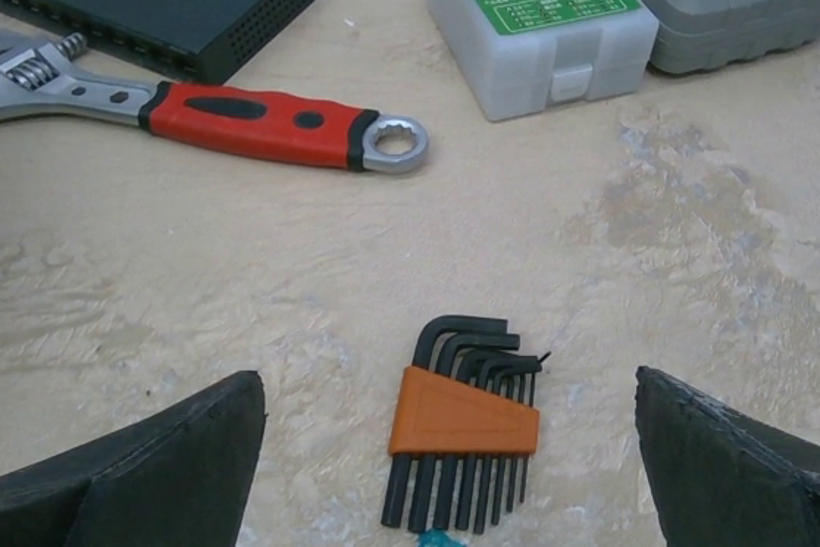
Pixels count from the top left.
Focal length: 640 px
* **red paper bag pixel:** Red paper bag not found
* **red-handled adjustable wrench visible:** True
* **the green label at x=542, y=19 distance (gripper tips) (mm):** 211
